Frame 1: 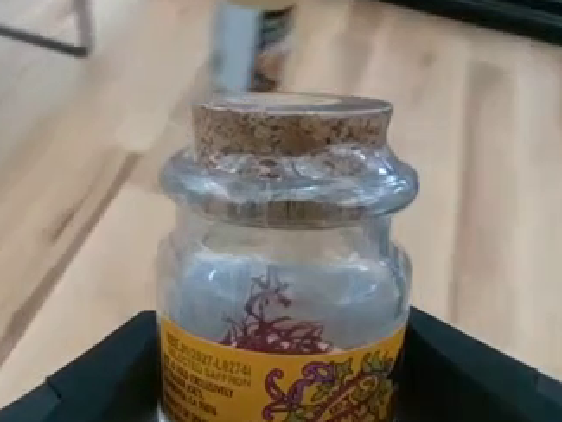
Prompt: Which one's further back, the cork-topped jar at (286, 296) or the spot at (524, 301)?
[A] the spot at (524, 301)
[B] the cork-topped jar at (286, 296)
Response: [A] the spot at (524, 301)

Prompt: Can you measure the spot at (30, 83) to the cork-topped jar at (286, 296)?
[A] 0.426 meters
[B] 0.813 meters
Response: [A] 0.426 meters

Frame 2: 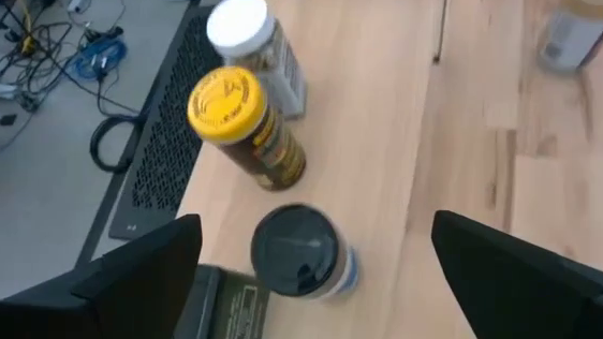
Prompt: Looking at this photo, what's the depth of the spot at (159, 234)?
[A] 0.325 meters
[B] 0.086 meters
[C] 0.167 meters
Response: [B] 0.086 meters

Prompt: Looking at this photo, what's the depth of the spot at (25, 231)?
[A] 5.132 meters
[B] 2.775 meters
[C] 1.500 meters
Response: [C] 1.500 meters

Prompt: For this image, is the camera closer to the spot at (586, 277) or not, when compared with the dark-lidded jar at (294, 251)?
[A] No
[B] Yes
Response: [B] Yes

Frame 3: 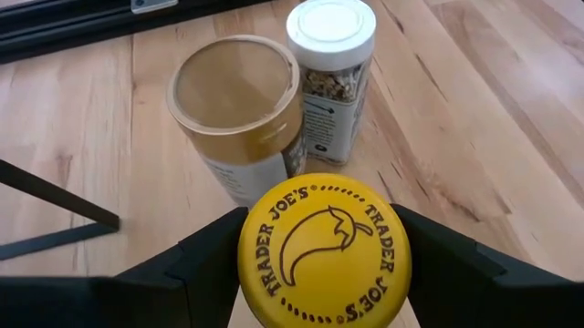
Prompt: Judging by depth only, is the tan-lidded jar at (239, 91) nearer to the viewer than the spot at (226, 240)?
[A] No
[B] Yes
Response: [A] No

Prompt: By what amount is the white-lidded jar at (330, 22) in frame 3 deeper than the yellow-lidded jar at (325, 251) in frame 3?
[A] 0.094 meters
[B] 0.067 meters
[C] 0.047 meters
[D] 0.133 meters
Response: [B] 0.067 meters

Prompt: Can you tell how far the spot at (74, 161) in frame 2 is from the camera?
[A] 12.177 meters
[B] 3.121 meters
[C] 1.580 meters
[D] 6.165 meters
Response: [C] 1.580 meters

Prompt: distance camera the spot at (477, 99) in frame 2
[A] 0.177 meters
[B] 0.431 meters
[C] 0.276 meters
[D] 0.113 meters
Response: [B] 0.431 meters

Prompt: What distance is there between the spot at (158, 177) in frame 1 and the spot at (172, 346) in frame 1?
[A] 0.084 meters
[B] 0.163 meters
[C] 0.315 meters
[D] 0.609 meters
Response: [C] 0.315 meters

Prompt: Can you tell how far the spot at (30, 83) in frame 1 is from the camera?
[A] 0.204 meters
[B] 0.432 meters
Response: [B] 0.432 meters

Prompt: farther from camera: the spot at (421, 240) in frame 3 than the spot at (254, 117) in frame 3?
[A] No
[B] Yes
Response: [A] No

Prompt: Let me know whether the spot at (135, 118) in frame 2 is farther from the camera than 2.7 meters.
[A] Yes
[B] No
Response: [B] No

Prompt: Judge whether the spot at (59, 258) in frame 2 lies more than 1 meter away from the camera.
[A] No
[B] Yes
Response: [B] Yes

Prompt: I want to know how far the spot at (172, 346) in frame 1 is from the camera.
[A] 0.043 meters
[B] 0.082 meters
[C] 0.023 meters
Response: [B] 0.082 meters

